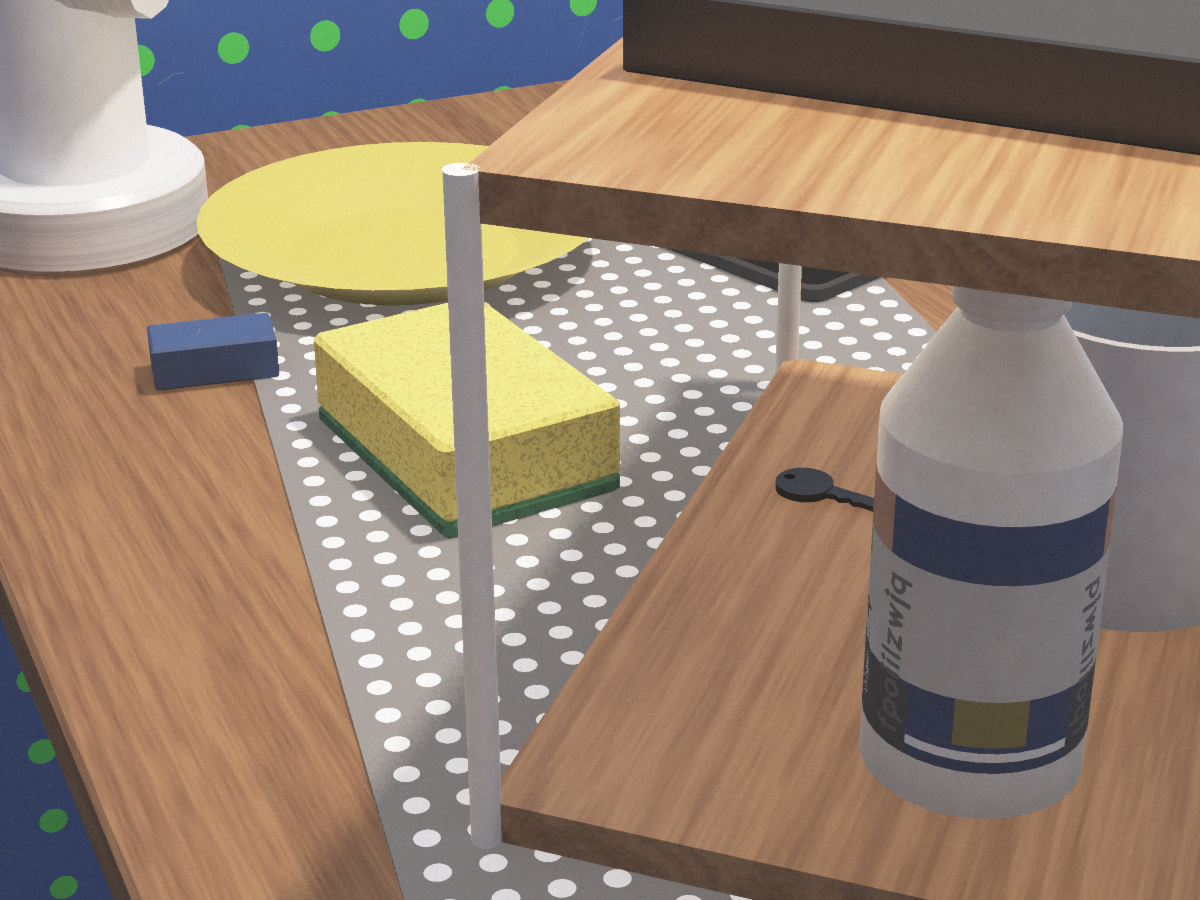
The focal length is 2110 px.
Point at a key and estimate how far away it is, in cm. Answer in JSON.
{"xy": [817, 488], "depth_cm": 73.3}
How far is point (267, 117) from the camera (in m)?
1.203
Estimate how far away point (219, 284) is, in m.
0.940
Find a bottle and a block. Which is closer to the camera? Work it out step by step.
Bottle: pixel (988, 561), depth ≈ 53.6 cm
Block: pixel (213, 351), depth ≈ 83.9 cm
Depths: 53.6 < 83.9
Closer to the camera: bottle
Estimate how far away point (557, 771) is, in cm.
59.3
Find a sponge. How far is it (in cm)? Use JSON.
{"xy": [411, 415], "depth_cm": 73.9}
